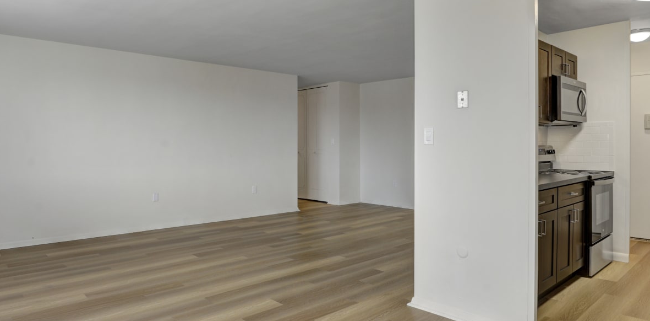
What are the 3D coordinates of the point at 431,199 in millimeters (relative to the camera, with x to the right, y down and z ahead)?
(726, 265, 3046)

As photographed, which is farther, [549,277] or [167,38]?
[167,38]

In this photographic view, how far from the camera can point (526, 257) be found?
262cm

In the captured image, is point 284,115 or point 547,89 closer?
point 547,89

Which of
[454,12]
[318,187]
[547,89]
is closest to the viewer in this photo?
[454,12]

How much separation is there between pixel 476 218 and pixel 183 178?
4.48 meters

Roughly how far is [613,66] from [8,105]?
6335 mm

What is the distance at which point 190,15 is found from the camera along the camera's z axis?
154 inches

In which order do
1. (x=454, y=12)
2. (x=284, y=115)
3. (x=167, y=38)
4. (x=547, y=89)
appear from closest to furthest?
(x=454, y=12)
(x=547, y=89)
(x=167, y=38)
(x=284, y=115)

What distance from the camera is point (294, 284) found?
11.9 ft

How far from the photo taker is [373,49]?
18.2 ft

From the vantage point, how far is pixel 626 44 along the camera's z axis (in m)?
4.27

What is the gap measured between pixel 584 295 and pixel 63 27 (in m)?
5.28

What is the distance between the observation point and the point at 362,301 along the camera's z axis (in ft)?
10.7

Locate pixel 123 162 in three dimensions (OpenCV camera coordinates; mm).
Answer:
(-2630, 30, 5547)

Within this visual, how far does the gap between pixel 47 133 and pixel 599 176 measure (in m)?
5.82

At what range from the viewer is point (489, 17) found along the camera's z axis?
2.73 meters

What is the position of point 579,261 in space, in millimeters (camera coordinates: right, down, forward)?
(2137, 838, 3833)

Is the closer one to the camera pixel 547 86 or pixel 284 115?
pixel 547 86

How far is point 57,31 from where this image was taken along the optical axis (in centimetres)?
441

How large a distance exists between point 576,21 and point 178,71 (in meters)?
4.86

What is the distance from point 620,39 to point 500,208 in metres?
2.78

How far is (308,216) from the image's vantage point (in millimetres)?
7133
